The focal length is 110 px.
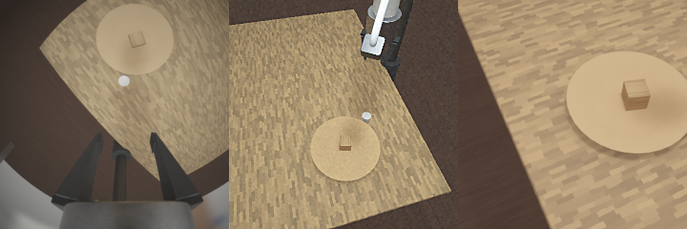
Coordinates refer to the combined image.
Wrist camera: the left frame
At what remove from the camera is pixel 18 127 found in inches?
55.13

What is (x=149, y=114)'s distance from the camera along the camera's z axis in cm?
39.9

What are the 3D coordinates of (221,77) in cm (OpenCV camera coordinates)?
(40.9, -14.8, 28.8)

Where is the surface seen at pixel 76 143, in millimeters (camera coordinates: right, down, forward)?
(-483, 359, 1362)

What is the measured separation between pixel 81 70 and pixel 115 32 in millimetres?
163

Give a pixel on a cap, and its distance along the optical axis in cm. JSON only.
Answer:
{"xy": [124, 80], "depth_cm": 32.4}

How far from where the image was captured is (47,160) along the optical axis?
1.67 metres

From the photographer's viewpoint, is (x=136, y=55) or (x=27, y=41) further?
(x=27, y=41)

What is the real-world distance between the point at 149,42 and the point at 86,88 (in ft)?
0.82

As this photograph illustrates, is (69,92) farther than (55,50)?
Yes

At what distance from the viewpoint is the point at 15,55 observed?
89.1 cm

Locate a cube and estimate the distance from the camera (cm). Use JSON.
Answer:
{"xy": [137, 39], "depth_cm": 25.4}

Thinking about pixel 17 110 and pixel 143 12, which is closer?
pixel 143 12

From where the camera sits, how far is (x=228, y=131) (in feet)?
1.29

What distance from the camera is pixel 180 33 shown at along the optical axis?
253mm

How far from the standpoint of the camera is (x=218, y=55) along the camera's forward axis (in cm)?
25.2

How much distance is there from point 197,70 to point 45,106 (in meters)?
1.38

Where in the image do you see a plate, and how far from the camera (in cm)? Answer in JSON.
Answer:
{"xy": [120, 43], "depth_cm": 29.6}

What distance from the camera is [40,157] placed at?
5.488 ft

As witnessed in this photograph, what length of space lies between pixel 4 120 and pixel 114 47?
2275 mm
